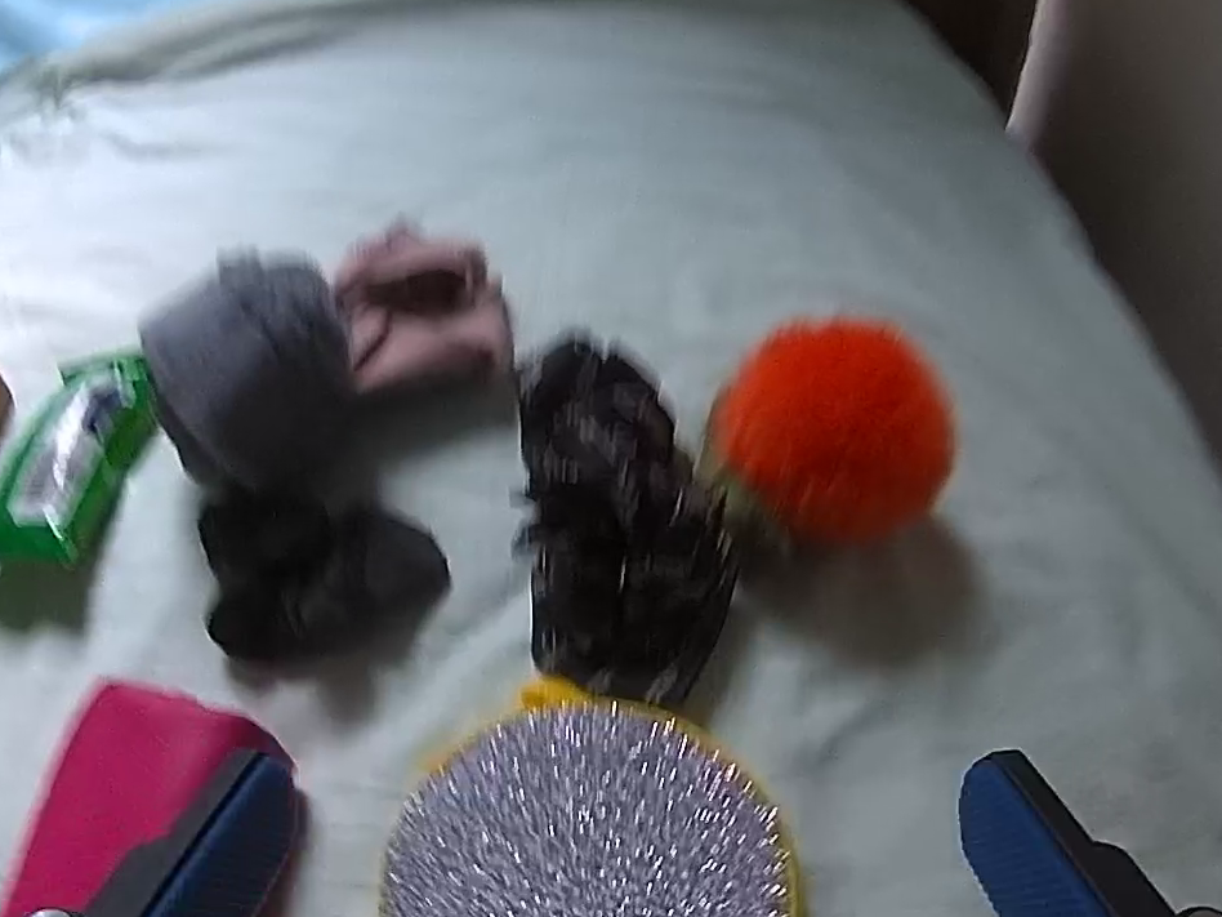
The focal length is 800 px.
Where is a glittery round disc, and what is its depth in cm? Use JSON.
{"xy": [588, 884], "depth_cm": 18.2}
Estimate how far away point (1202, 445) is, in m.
0.265
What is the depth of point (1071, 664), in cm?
21.3
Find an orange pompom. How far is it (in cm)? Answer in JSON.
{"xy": [830, 424], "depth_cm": 20.7}
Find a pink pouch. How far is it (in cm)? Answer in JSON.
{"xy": [143, 749], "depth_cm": 16.9}
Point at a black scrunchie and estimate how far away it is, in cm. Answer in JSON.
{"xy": [630, 541], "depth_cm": 20.9}
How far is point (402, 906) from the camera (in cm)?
17.9
